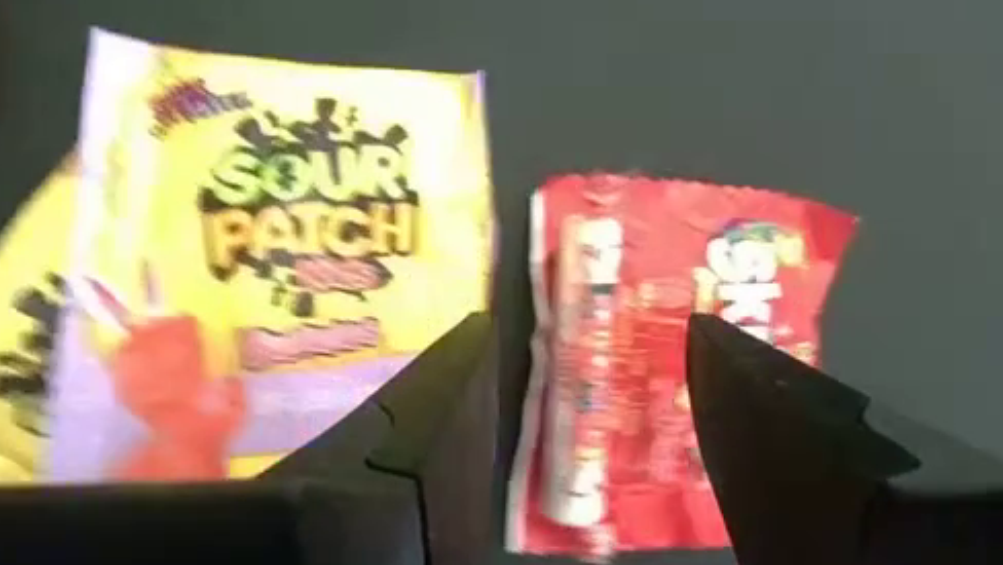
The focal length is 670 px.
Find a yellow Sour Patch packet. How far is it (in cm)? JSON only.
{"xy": [282, 259], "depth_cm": 12.4}
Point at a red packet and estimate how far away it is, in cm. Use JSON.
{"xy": [656, 249], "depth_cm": 14.1}
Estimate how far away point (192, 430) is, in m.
0.12
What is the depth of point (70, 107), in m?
0.12
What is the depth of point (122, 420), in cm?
11.5
